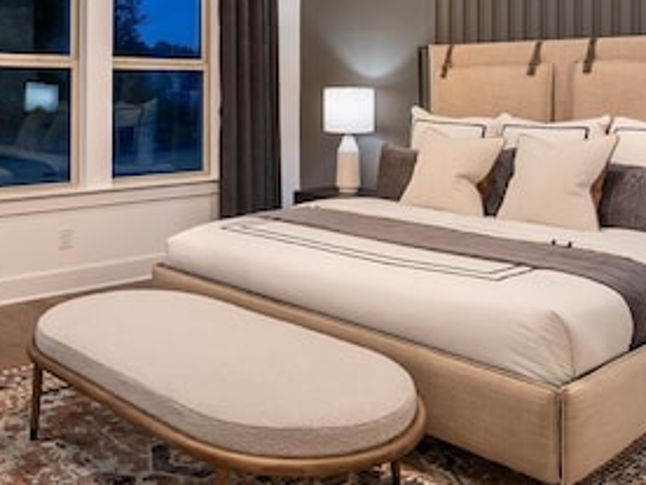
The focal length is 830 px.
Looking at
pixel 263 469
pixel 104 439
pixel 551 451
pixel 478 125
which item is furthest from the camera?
pixel 478 125

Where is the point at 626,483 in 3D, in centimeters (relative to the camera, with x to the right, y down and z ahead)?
(93, 74, 273)

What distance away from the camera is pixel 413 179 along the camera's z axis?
426cm

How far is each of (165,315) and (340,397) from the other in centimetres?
82

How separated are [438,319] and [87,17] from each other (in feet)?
10.4

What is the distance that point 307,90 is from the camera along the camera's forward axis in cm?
588

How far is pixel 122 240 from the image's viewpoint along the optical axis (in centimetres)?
512

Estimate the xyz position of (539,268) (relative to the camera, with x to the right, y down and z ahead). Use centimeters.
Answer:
(71, 8, 283)

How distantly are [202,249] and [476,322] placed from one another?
140 cm

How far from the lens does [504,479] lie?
2724 millimetres

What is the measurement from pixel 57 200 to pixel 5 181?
319mm

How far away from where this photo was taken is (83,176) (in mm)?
4907

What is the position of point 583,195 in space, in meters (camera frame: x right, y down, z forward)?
(1.11, -0.21, 3.66)

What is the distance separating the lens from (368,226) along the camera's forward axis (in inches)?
141

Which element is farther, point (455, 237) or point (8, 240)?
point (8, 240)

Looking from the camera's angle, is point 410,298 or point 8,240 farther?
point 8,240

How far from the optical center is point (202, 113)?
5578 millimetres

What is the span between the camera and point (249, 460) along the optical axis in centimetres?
203

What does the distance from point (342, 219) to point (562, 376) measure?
1.53 metres

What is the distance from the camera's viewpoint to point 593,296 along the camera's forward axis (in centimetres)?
260

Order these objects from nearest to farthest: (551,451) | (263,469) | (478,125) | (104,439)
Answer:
(263,469), (551,451), (104,439), (478,125)

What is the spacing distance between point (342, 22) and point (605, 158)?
2433mm

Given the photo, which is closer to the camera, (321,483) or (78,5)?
(321,483)
